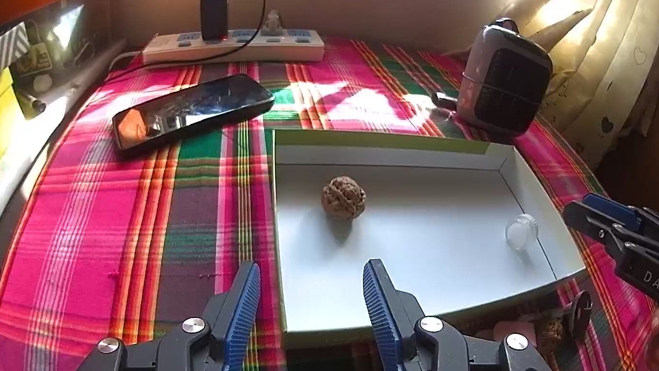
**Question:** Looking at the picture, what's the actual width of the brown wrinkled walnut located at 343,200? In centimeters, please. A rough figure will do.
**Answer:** ~3 centimetres

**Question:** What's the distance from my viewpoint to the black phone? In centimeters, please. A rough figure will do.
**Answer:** ~26 centimetres

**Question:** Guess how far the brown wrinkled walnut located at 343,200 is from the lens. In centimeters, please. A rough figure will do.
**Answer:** ~19 centimetres

